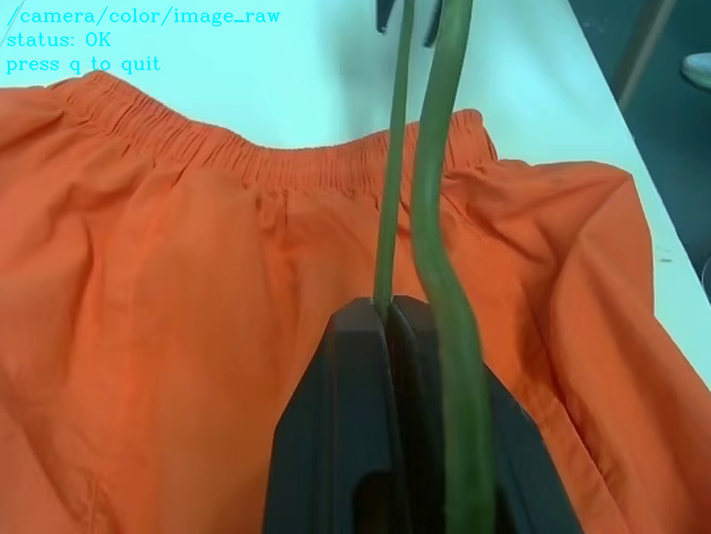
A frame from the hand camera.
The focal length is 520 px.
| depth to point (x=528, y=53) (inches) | 11 |
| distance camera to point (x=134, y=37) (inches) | 14 |
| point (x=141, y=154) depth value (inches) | 10 |
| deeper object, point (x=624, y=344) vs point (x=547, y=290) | point (x=547, y=290) |
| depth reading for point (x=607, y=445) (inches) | 6 |
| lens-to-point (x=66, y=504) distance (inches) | 6 |
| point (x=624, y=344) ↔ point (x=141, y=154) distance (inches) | 9 |
